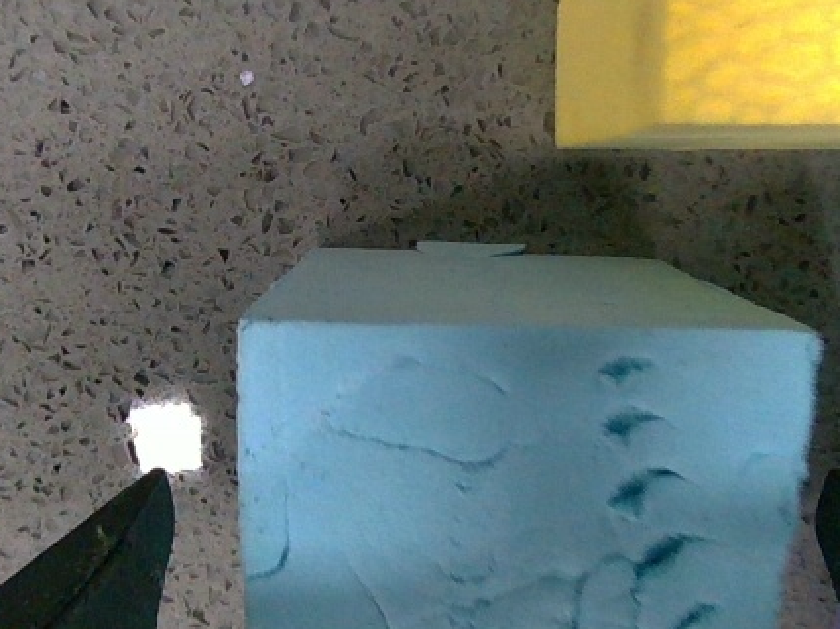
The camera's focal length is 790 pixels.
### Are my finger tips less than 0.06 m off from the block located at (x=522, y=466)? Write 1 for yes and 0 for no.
1

